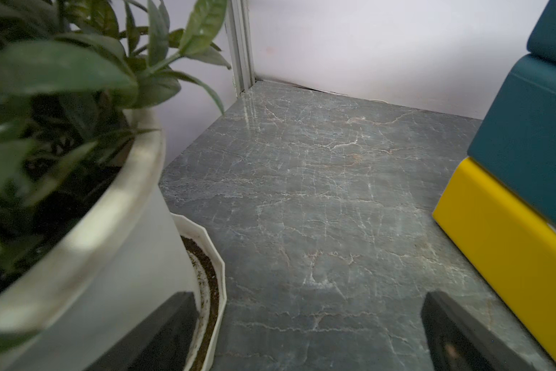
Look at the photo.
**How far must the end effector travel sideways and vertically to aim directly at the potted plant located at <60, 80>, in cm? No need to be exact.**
4 to the left, 8 up

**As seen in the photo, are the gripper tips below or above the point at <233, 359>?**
above

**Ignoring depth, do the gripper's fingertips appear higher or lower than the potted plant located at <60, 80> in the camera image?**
lower

